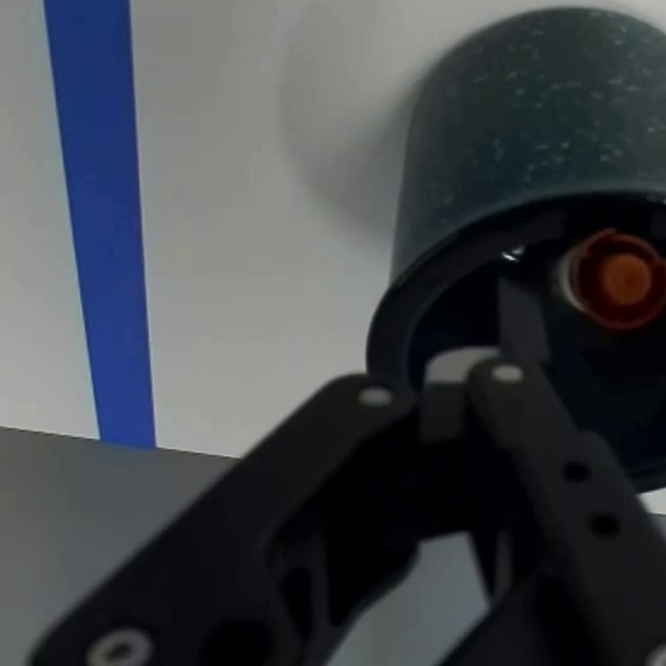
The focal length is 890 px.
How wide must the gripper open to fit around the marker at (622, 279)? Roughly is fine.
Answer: 20 mm
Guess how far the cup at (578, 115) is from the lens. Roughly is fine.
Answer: 195 mm
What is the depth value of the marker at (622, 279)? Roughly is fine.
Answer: 160 mm
